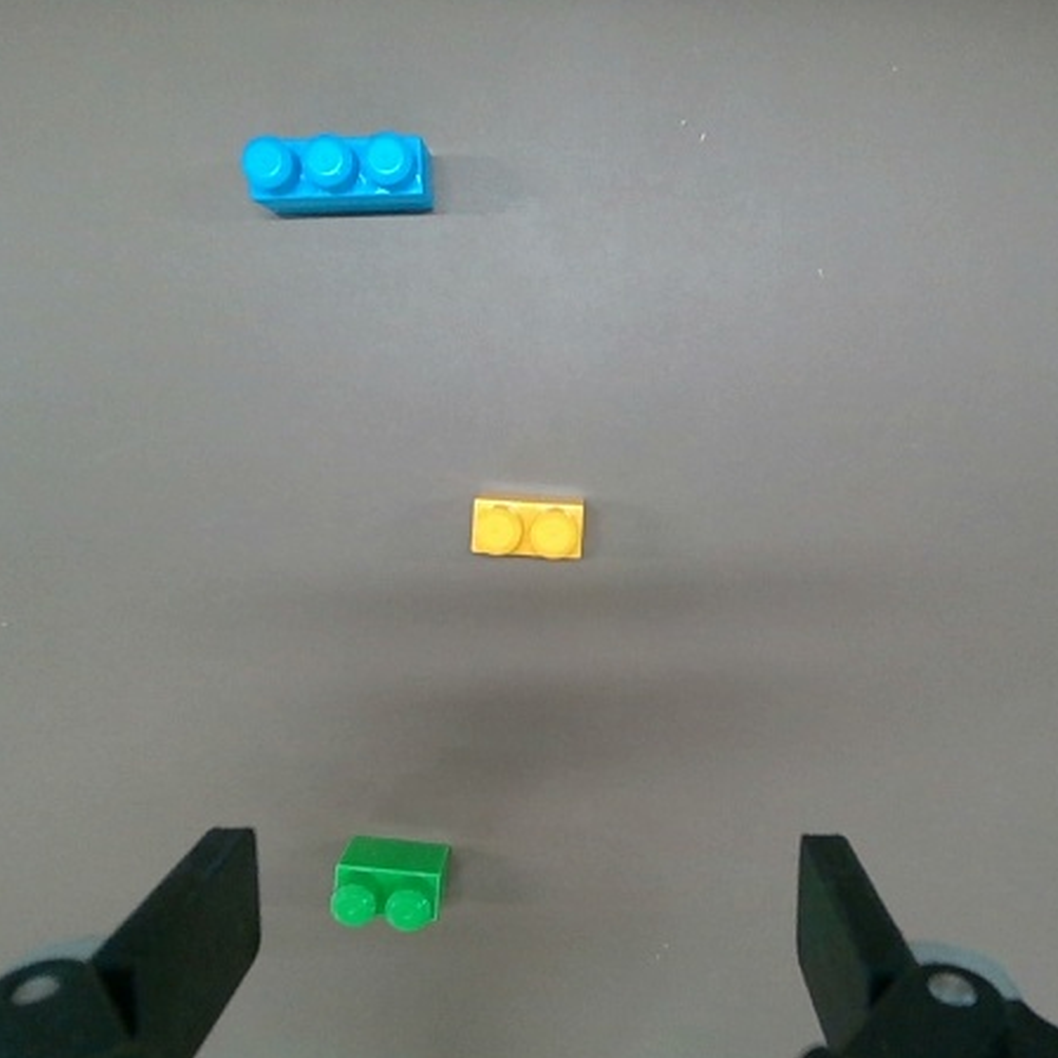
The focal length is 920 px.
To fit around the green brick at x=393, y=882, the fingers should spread 69 mm.
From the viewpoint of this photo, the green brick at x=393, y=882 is 548 mm away.
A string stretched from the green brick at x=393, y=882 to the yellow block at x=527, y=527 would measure 231 mm.
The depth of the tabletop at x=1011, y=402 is 553 mm.
